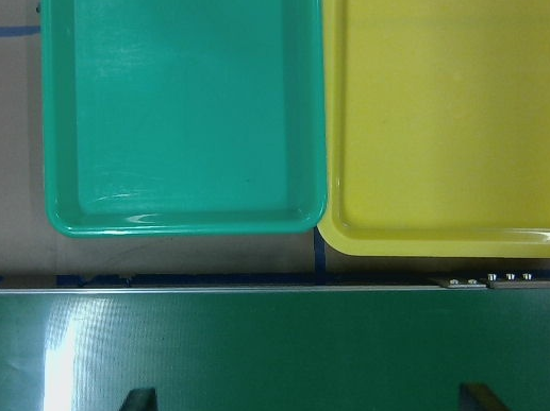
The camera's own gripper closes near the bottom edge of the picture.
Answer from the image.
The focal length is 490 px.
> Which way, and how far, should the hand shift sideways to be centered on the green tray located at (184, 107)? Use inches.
Just about 3.5 in left.
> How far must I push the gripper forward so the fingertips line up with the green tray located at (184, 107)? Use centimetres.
That'd be 31.0 cm.
